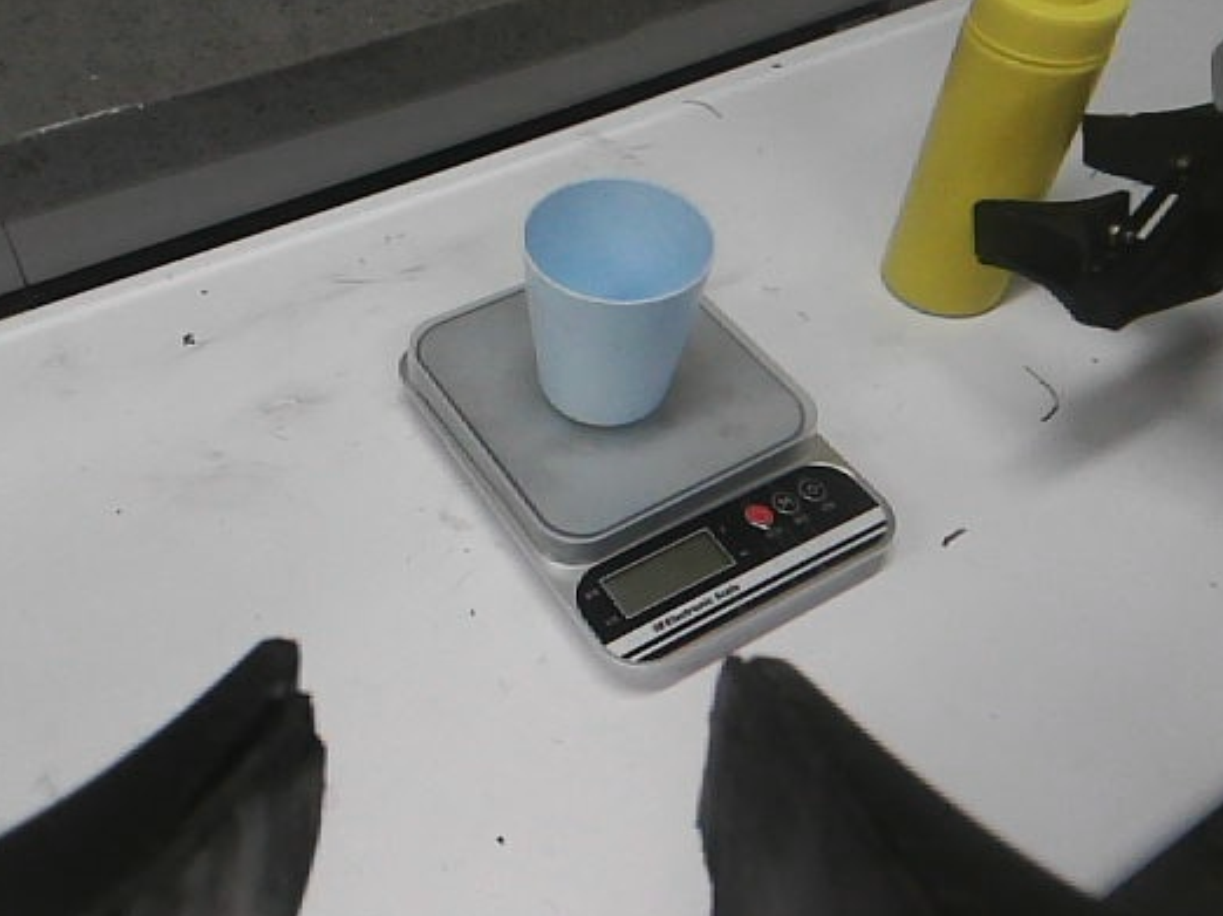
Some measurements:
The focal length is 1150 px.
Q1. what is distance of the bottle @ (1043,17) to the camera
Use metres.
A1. 0.478 m

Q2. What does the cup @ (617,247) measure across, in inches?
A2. 2.6 in

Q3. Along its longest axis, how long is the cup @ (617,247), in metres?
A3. 0.101 m

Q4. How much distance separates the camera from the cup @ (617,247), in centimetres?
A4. 48.2 cm

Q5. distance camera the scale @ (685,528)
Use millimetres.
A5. 476 mm

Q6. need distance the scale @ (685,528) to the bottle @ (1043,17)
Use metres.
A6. 0.257 m

